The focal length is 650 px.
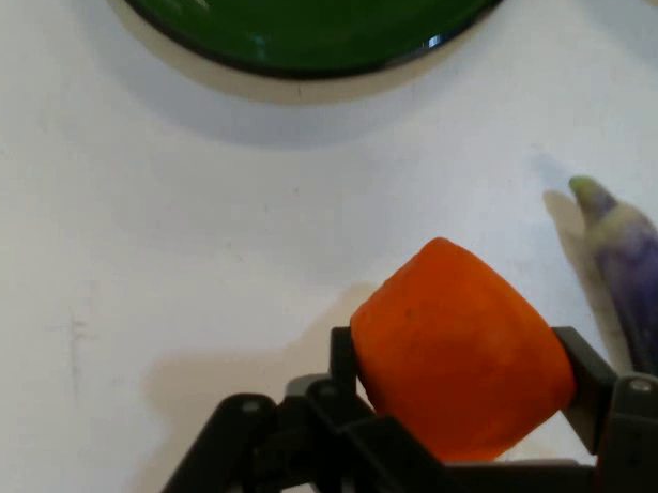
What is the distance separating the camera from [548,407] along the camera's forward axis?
157mm

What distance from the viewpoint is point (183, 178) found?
1.024 ft

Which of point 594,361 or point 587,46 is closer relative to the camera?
point 594,361

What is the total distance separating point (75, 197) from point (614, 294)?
25.0cm

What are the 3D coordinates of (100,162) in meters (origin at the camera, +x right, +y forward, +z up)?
(-0.111, 0.316, 0.041)

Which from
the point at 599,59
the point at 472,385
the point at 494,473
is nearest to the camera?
the point at 494,473

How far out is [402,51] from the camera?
29.1 cm

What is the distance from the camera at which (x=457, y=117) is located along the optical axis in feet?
0.997

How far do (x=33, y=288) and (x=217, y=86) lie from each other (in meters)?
0.131

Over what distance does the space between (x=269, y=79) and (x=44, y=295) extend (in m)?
0.149

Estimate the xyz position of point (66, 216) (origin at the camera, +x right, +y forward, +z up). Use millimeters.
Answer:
(-126, 315, 14)

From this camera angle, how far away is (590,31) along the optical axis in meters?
0.303

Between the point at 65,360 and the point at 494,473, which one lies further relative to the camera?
the point at 65,360

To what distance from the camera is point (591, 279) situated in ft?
0.957

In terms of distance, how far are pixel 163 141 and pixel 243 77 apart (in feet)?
0.163

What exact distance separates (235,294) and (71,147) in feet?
0.359

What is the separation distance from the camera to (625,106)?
298 millimetres

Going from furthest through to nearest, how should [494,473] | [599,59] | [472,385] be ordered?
[599,59]
[472,385]
[494,473]

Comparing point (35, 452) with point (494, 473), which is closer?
point (494, 473)

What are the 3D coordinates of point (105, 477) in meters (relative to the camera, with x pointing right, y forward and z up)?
(-0.102, 0.300, -0.106)

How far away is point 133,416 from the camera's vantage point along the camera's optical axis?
0.302 m

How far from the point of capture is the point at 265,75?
29.2 centimetres

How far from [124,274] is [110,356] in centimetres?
3.9
